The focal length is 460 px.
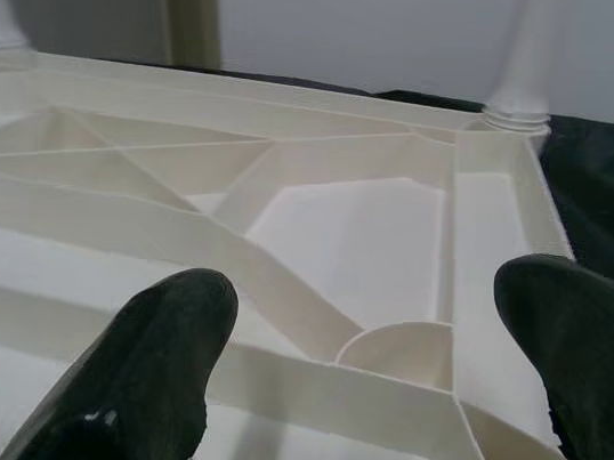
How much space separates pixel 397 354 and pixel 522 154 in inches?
7.45

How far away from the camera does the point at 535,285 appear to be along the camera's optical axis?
0.283 ft

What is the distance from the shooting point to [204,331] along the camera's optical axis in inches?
3.27

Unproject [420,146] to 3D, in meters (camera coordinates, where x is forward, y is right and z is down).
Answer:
(0.262, 0.065, -0.048)

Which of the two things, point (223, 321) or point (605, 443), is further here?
point (223, 321)

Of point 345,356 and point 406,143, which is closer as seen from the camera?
point 345,356

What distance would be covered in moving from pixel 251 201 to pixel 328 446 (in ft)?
0.445

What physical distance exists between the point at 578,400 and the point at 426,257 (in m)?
0.134

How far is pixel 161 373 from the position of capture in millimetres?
66

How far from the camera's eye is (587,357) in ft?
0.228

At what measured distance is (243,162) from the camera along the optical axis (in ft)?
0.843

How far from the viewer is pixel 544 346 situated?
0.271 ft

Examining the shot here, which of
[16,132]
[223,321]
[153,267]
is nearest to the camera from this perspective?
[223,321]

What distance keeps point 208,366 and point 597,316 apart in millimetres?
67

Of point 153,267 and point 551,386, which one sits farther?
point 153,267

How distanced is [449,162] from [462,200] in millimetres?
27

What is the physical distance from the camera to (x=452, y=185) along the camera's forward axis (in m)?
0.263

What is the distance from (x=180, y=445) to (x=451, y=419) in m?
0.071

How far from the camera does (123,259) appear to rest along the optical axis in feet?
0.649

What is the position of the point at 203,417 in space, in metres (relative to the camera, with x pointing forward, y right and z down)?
(0.085, -0.019, 0.034)

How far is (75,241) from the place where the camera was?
8.02 inches

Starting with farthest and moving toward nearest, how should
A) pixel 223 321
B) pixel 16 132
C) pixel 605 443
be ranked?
pixel 16 132 → pixel 223 321 → pixel 605 443

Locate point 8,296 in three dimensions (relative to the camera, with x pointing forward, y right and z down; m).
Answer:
(0.147, -0.092, 0.021)
